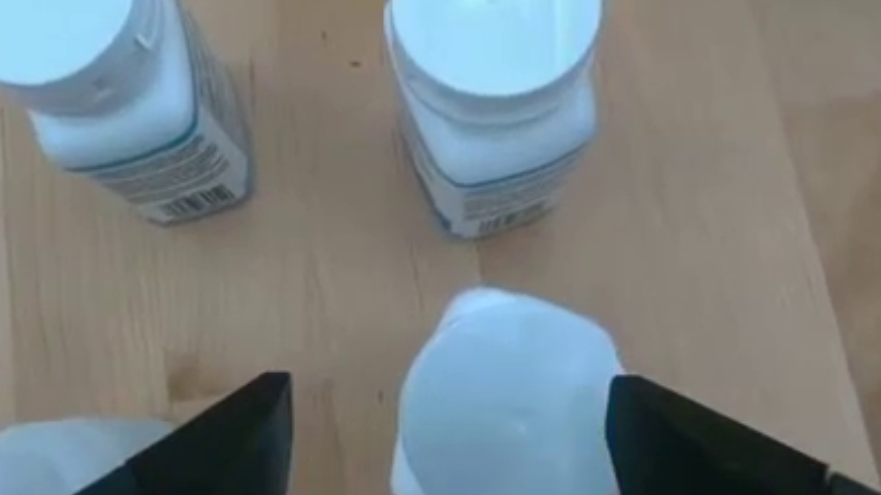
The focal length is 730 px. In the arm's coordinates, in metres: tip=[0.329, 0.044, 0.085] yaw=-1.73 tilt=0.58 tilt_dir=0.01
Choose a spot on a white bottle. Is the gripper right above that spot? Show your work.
White bottle: at (500, 422)
Spot straight below the gripper: (453, 414)
Gap right in the picture ≈ 0.008 m
Gap up in the picture ≈ -0.002 m
Picture right, in the arm's axes = (cos(yaw), sin(yaw)) = (cos(-1.73), sin(-1.73)) = (-0.159, -0.987)
Picture up, in the arm's axes = (-sin(yaw), cos(yaw)) = (0.987, -0.159)
Move = gap right × picture right + gap up × picture up = 0.008 × (-0.159, -0.987) + (-0.002) × (0.987, -0.159) = (-0.003, -0.008) m
New position = tip + move = (0.329, 0.044) + (-0.003, -0.008) = (0.326, 0.036) m
Distance to move = √((-0.003)² + (-0.008)²) = 0.009 m
Lined up (within 0.02 m)? 0.009 < 0.02, so yes
